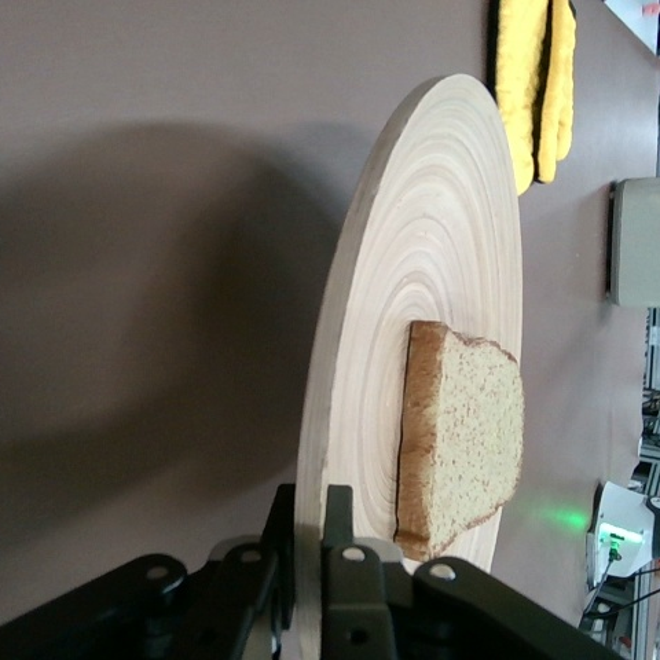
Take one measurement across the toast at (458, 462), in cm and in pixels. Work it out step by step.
True size ≈ 10.7 cm
Edge pixels: (452, 542), (469, 336)
Apparent size = √((469 - 452)² + (542 - 336)²) = 207 px
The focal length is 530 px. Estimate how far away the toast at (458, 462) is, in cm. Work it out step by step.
Distance = focal length · true size / apparent size = 530 · 10.7 / 207 = 27.4 cm
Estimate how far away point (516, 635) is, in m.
0.091
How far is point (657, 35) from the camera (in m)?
1.381
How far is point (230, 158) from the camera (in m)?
0.253
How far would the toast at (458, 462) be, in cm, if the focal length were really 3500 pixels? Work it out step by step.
Distance = focal length · true size / apparent size = 3500 · 10.7 / 207 = 180.9 cm
